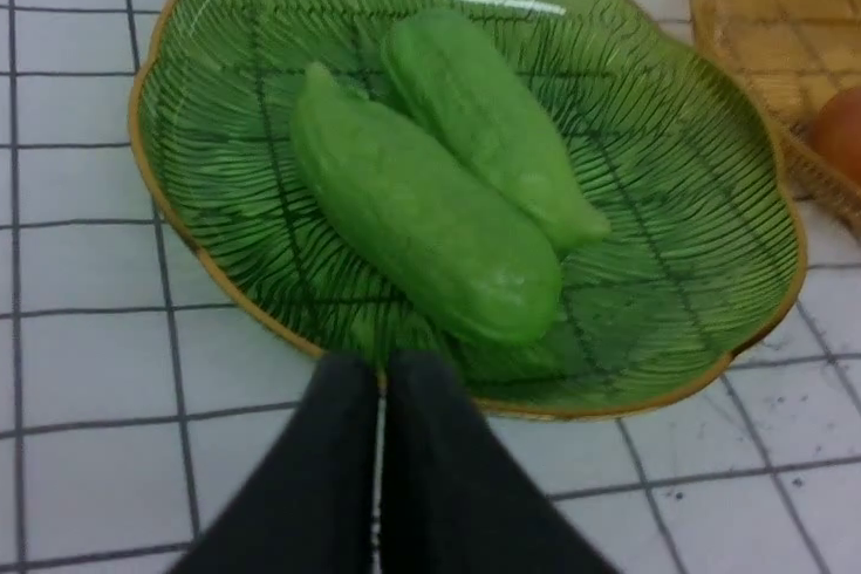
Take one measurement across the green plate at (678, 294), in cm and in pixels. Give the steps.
True size ≈ 24.2 cm
Edge pixels: (144, 65), (803, 273)
Apparent size = √((803 − 144)² + (273 − 65)²) = 691 px
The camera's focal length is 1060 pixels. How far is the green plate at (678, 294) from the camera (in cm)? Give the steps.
Distance from the camera = focal length × true size ÷ apparent size = 1060 × 24.2 ÷ 691 = 37.1 cm
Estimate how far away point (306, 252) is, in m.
0.379
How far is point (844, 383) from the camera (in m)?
0.390
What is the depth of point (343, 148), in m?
0.362
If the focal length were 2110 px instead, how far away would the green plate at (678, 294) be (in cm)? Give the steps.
Distance from the camera = focal length × true size ÷ apparent size = 2110 × 24.2 ÷ 691 = 73.9 cm
